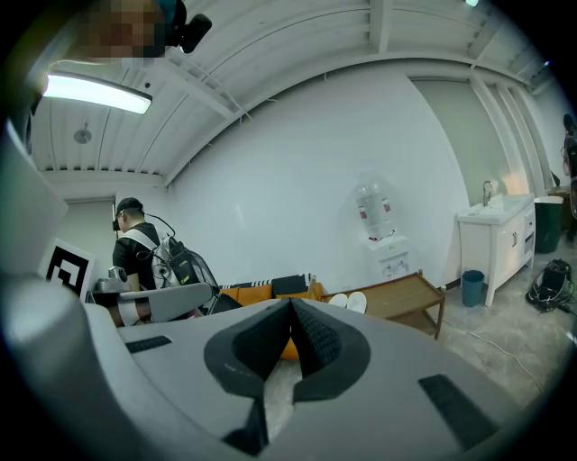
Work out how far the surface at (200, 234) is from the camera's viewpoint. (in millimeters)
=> around 1953mm
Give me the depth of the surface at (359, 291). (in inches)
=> around 29.9in
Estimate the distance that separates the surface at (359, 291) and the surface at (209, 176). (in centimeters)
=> around 228.0cm
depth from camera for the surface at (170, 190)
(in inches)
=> around 84.1in
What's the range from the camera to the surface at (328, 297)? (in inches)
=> around 32.5in
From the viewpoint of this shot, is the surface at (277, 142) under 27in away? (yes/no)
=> no
